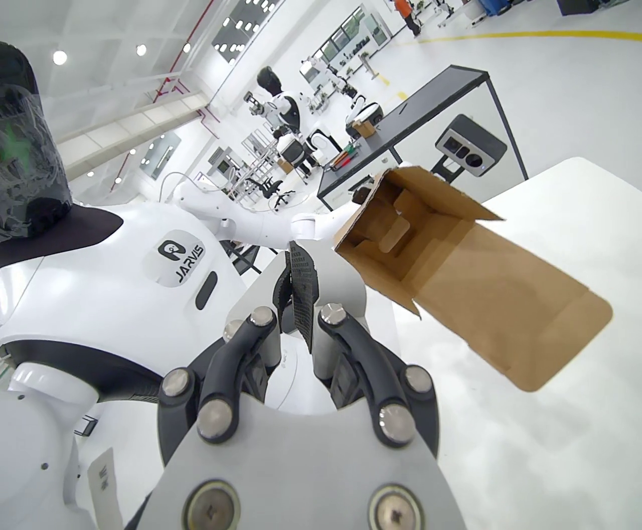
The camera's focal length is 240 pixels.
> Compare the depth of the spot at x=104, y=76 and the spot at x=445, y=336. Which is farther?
spot at x=104, y=76
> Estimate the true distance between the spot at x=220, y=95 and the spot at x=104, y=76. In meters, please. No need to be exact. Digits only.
2.74
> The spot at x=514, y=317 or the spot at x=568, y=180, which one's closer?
spot at x=514, y=317
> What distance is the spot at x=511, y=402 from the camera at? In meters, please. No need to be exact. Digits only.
0.39
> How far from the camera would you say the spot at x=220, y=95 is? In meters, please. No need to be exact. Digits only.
6.33
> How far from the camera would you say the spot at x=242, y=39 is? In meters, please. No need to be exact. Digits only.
5.70
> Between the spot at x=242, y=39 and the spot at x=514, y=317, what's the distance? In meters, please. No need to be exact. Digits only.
7.92
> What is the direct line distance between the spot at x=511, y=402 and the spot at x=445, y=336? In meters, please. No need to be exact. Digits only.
0.18
